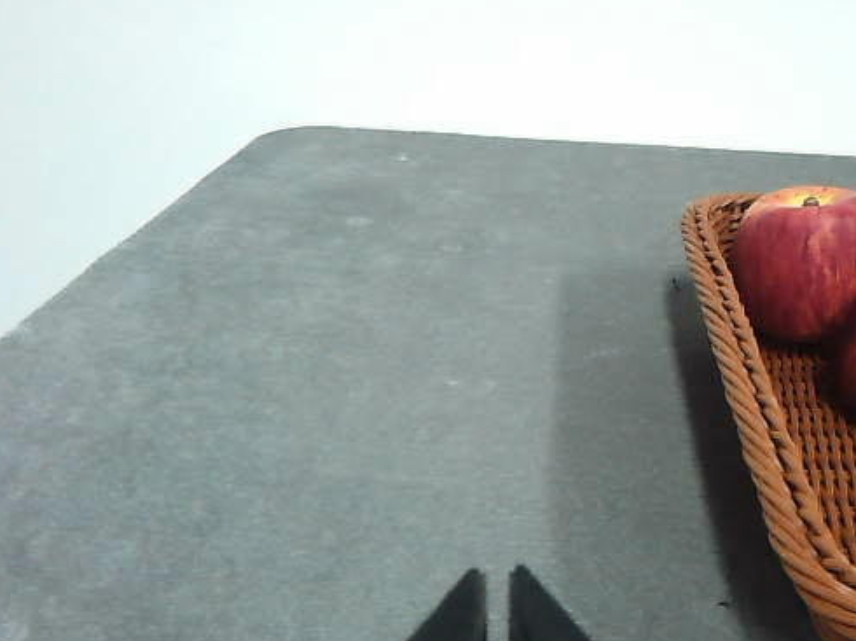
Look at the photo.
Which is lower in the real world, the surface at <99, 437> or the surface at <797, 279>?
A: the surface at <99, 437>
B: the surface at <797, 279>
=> A: the surface at <99, 437>
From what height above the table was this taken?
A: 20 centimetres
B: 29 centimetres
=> A: 20 centimetres
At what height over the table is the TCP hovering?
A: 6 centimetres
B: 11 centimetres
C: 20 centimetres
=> B: 11 centimetres
